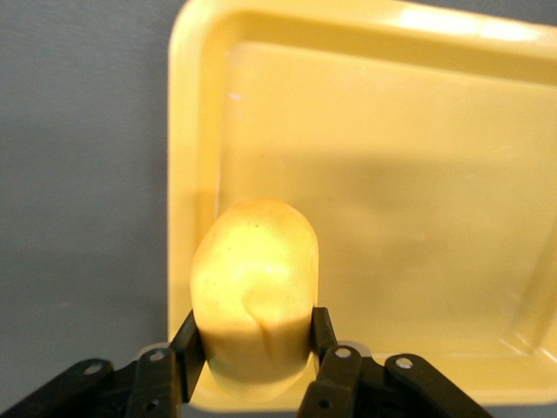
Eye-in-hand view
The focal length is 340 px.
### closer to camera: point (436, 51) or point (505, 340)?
point (436, 51)

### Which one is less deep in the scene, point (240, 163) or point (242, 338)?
point (242, 338)

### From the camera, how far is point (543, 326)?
26.9 centimeters

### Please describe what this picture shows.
The picture shows a rounded, yellow, potato-like object between the black fingers of a gripper, above a yellow tray that rests on a grey surface.

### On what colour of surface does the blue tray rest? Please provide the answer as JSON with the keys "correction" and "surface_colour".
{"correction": "The tray is yellow, not blue.", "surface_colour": "grey"}

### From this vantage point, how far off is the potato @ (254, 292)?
13.3 centimeters

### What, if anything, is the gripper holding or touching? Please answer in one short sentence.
The gripper appears to be holding a smooth, rounded, yellow object resembling a potato.

